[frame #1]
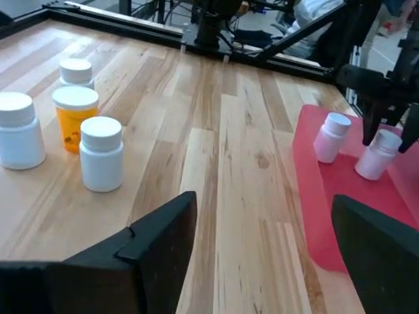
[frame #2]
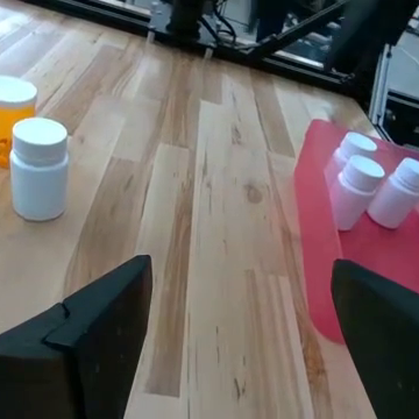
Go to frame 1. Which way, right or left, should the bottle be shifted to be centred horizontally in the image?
right
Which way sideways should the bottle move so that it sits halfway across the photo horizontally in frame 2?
left
